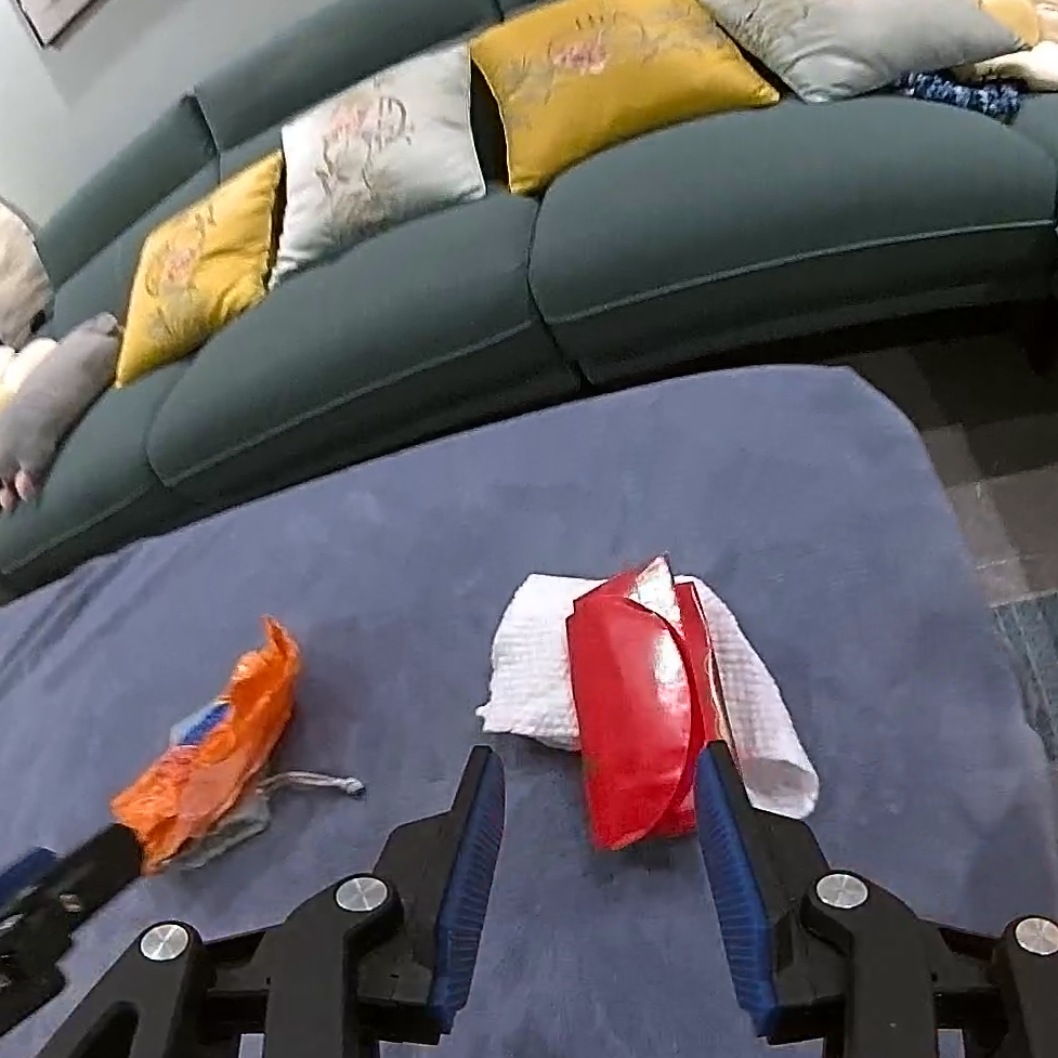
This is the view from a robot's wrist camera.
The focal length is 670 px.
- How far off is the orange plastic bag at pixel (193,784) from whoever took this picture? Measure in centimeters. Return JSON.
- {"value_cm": 26.0}
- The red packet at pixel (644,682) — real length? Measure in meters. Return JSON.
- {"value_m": 0.093}
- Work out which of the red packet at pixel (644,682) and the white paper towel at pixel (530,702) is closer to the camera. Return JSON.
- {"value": "red packet"}
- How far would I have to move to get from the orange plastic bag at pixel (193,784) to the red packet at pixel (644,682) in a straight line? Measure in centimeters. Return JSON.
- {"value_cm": 21.3}
